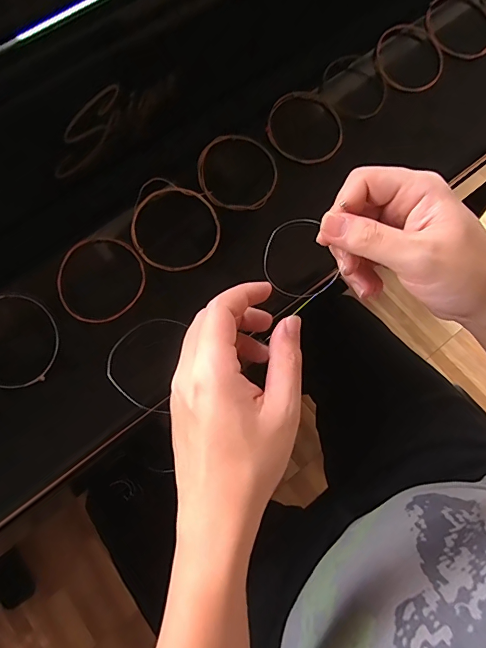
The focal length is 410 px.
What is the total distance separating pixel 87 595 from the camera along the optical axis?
1.01 m

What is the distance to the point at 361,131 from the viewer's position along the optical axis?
40.9cm

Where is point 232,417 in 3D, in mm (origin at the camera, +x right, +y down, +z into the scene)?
(-6, 48, 215)

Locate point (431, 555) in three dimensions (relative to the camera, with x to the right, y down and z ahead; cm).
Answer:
(13.9, 17.1, 30.6)

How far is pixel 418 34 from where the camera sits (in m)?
0.42

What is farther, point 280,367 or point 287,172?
point 287,172

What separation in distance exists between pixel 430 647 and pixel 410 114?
0.43 m

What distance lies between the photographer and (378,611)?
11.13 inches

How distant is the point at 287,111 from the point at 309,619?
0.47 meters

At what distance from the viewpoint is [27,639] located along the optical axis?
3.176ft

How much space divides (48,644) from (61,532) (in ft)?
0.80

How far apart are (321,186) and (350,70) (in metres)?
0.11

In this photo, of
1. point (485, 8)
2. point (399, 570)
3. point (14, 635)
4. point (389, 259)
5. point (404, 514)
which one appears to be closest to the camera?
point (389, 259)

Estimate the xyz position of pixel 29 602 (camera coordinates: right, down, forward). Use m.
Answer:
(-0.507, 0.663, 0.985)

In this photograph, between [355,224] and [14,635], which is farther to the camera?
[14,635]

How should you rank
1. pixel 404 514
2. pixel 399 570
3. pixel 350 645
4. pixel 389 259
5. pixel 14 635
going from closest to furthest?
pixel 389 259
pixel 350 645
pixel 399 570
pixel 404 514
pixel 14 635

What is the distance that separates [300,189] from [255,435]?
316 mm

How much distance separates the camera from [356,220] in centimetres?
23.2

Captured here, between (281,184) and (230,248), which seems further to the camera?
(230,248)

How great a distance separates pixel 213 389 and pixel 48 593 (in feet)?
3.56

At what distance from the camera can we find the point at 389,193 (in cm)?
23.6

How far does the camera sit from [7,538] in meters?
0.98

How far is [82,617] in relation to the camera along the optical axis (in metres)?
0.99
